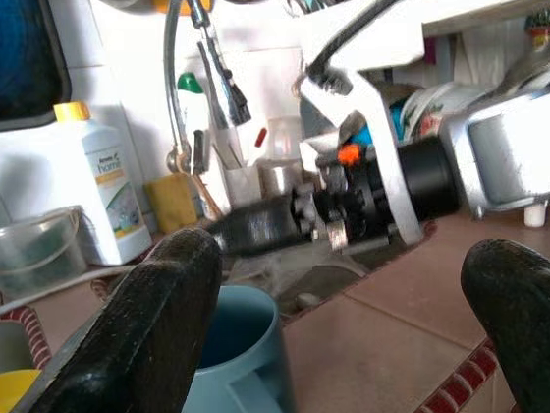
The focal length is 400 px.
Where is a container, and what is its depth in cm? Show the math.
Pixel: (40, 257)
Edge pixels: (29, 220), (50, 286)
Apparent span = √((50 - 29)² + (286 - 220)²) = 69 px
True span ≈ 8.8 cm
Depth = focal length × true span / apparent span = 400 × 8.8 / 69 = 51.0 cm
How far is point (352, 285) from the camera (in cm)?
43.0
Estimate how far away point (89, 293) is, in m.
0.501
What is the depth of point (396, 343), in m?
0.329
